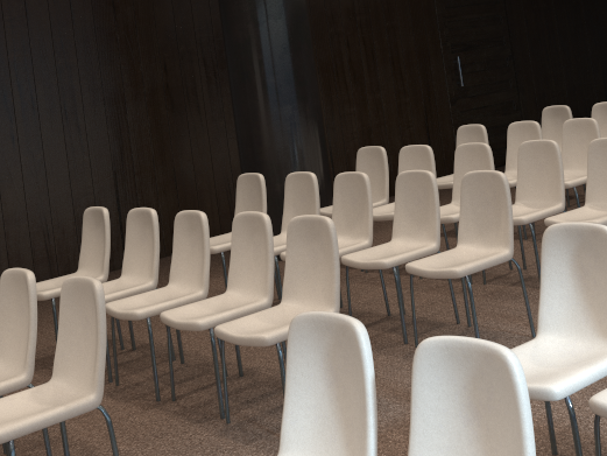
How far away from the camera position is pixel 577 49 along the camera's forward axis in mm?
13892

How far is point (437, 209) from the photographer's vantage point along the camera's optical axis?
621 centimetres

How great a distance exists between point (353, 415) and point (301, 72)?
20.1 ft

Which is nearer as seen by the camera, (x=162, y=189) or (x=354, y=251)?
(x=354, y=251)

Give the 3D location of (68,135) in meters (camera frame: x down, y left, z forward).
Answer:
(-0.85, 2.16, 9.60)

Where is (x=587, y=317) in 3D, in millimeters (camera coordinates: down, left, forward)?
(333, -1067, 3930)

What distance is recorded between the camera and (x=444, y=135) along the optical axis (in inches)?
489

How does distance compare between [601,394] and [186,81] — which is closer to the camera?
[601,394]

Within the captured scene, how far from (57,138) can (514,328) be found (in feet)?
16.9

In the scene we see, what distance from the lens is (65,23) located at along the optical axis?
31.2 feet

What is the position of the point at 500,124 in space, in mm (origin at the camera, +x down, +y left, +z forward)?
(-1295, -2521, 13023)

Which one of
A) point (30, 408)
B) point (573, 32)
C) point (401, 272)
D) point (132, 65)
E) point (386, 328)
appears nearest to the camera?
point (30, 408)

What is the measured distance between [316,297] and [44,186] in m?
4.99

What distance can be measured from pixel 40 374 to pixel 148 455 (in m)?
1.93

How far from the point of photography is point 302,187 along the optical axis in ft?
24.1

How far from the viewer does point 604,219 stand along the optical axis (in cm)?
615

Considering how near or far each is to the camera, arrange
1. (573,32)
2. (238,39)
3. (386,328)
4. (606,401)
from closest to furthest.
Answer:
(606,401) → (386,328) → (238,39) → (573,32)

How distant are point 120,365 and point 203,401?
3.74 ft

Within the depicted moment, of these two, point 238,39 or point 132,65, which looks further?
point 132,65

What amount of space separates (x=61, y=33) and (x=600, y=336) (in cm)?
689

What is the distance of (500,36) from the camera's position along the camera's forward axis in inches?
513

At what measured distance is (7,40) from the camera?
9.20 metres

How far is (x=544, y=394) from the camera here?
3.54m
